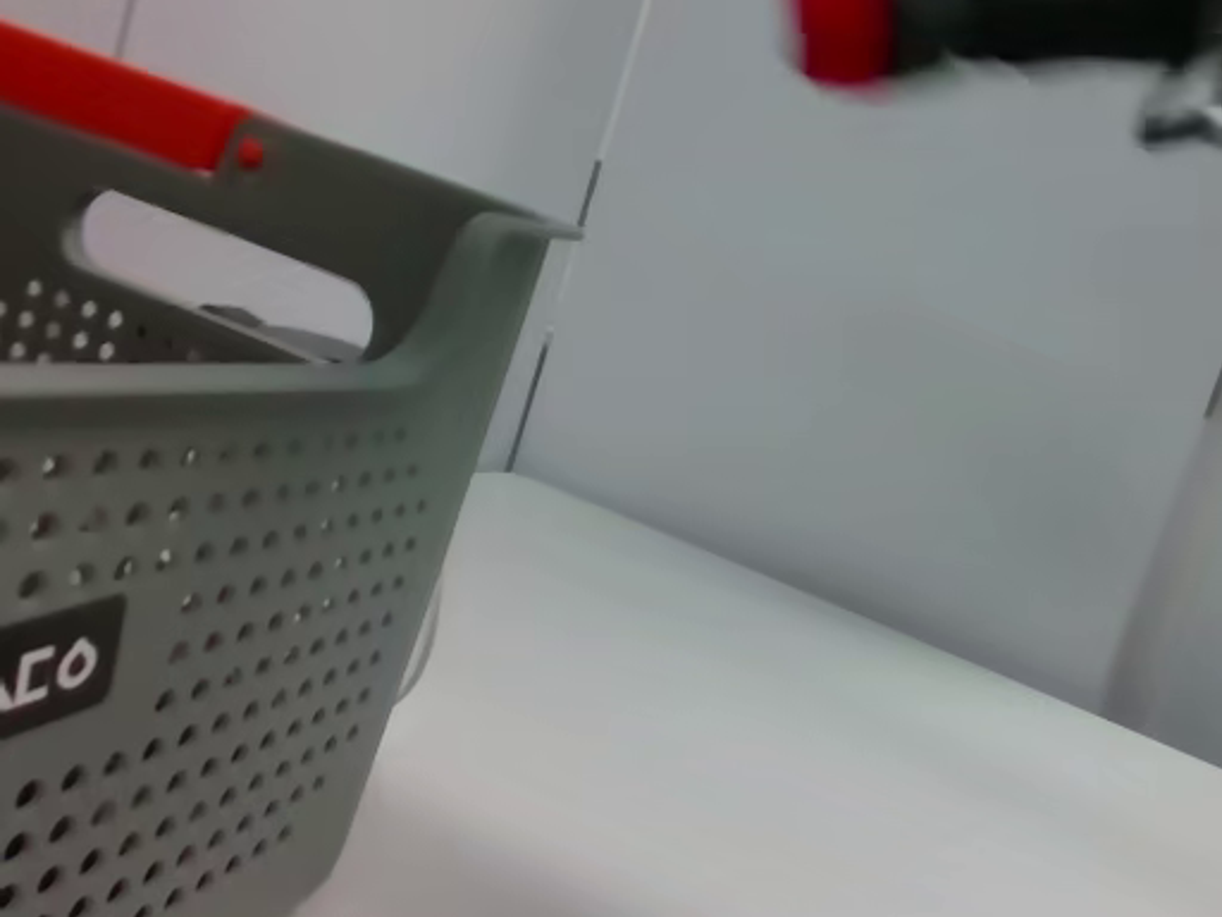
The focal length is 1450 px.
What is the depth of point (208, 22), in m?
0.58
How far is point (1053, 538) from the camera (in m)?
0.86
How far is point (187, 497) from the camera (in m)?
0.27
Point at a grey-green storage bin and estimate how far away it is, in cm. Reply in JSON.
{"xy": [230, 509], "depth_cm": 27.9}
